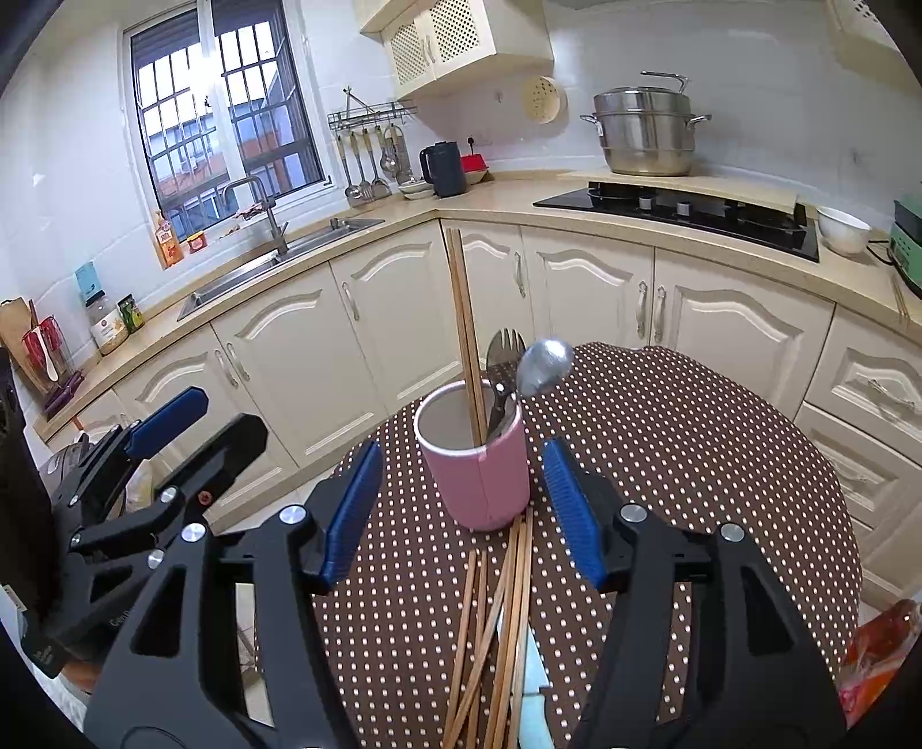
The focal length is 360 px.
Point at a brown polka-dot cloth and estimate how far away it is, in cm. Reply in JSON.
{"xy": [686, 443], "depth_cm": 30.5}
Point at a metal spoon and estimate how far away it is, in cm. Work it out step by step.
Position in the image: (545, 362)
Edges: (518, 391), (566, 343)
Span in the image = √((566 - 518)² + (391 - 343)²) = 68 px
True span ≈ 4.8 cm
Distance from the camera = focal length × true span / span in the image = 360 × 4.8 / 68 = 25.4 cm
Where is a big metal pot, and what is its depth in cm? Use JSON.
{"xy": [645, 125], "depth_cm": 66.6}
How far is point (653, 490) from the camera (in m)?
0.28
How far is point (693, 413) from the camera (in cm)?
33.4
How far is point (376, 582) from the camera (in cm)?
25.4
